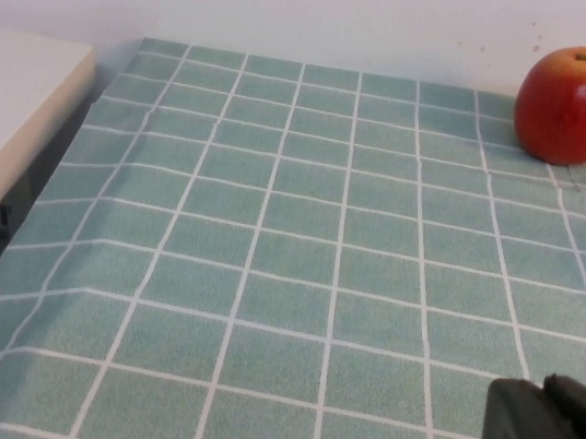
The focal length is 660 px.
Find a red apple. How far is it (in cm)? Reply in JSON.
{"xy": [573, 105], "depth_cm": 48.5}
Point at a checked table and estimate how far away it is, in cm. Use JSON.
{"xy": [262, 273], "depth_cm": 38.0}
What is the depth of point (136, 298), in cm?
35.1
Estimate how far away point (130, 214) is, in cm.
40.6
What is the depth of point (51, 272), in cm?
35.9
